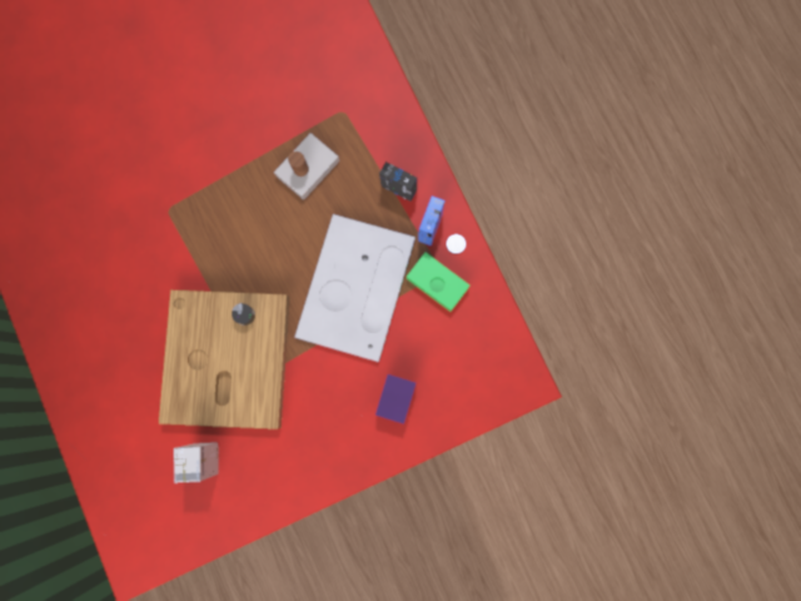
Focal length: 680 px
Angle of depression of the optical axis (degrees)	82
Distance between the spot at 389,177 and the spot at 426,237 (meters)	0.08
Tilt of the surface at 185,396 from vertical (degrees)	90
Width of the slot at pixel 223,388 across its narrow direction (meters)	0.02
